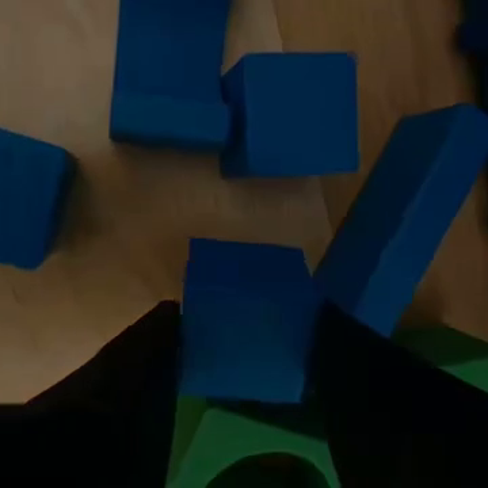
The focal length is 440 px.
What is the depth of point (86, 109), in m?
0.127
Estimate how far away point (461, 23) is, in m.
0.144
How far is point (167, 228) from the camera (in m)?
0.136
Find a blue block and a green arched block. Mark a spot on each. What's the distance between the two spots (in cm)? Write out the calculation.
Blue block: pixel (248, 319), depth ≈ 9.2 cm
Green arched block: pixel (250, 449), depth ≈ 11.8 cm
Offset in the image plane ≈ 3.9 cm
Depth offset = 11.8 − 9.2 = 2.6 cm
Straight-line distance = √(offset in the image plane² + depth offset²) = √(3.9² + 2.6²) = 4.7 cm
